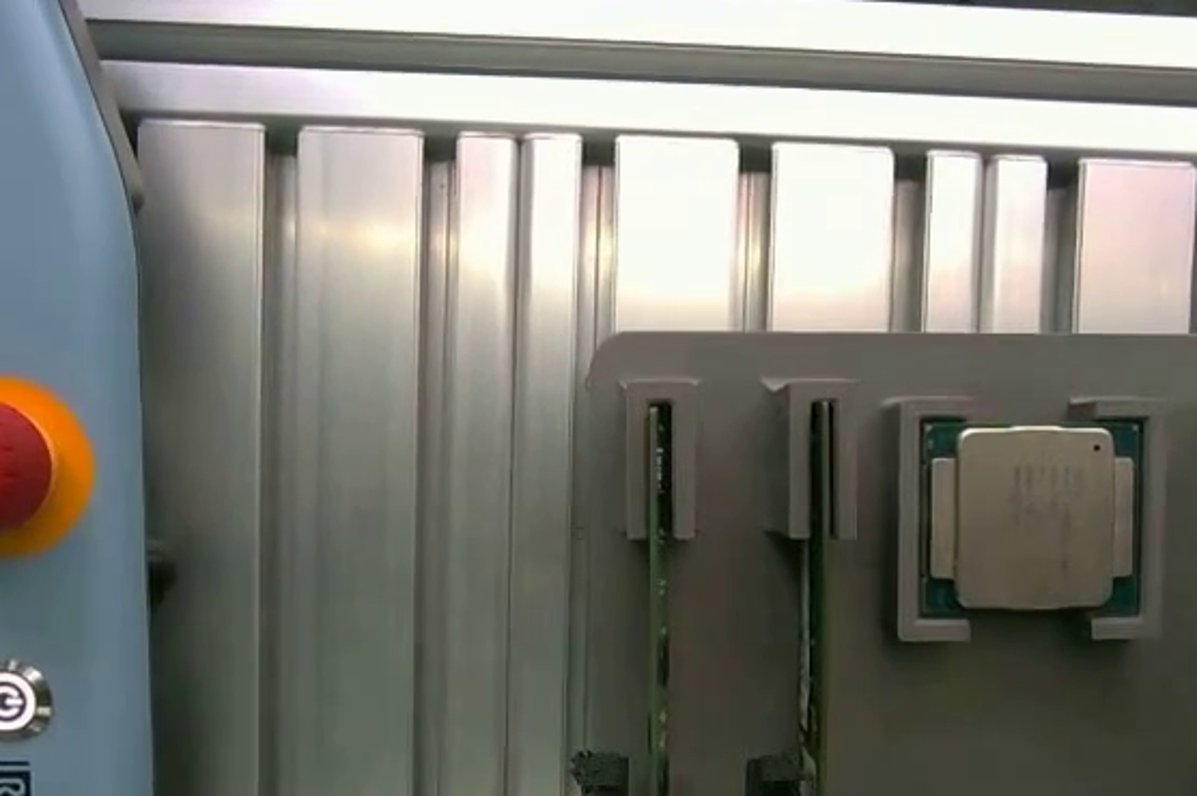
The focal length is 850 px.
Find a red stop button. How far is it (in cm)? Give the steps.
Position in the image: (5, 450)
Opposite edges: (9, 405), (9, 530)
Size in the image = 530 - 405 = 125 px
Real size ~ 2.4 cm
Distance = focal length * real size / size in the image = 850 * 2.4 / 125 = 16.3 cm
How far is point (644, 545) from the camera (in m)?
0.213
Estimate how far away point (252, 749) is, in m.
0.218
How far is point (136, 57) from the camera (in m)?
0.210
